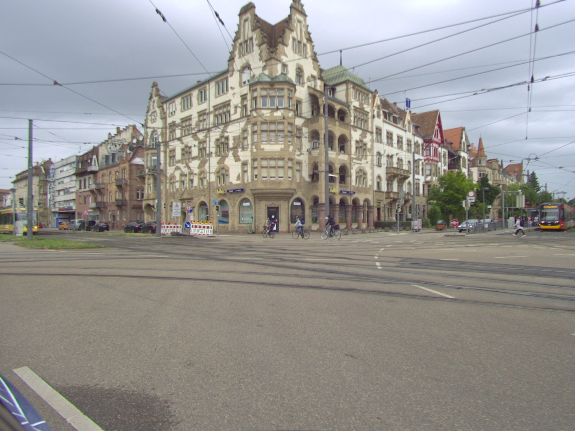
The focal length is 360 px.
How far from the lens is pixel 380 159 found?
52397mm

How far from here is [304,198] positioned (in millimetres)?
39855

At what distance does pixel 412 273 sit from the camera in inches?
377

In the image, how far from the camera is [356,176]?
1728 inches

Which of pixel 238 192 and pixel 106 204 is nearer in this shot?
pixel 238 192

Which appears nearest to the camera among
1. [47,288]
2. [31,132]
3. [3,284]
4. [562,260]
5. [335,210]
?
[47,288]

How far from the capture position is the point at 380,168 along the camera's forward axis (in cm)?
5225

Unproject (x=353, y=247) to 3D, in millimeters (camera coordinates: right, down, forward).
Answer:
(3619, 1711, 19515)

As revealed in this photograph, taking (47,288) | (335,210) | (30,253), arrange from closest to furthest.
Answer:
(47,288)
(30,253)
(335,210)

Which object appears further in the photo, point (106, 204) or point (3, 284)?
point (106, 204)

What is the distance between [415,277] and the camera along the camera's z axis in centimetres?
897

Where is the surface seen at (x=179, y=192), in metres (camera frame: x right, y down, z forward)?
(-14.72, -3.04, 49.26)

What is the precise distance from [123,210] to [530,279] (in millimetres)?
62280

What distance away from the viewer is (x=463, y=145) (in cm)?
7809

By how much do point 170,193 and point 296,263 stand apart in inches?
1681

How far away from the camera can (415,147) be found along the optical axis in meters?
62.0

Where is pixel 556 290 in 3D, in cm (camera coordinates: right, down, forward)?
(539, 146, 710)

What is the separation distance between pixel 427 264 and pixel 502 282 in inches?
145

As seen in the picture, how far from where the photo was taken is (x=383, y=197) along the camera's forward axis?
52.6 metres

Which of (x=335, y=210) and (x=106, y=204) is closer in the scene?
(x=335, y=210)

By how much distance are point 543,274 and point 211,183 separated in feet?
127

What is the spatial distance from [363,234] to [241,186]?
560 inches

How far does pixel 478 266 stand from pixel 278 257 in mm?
7258
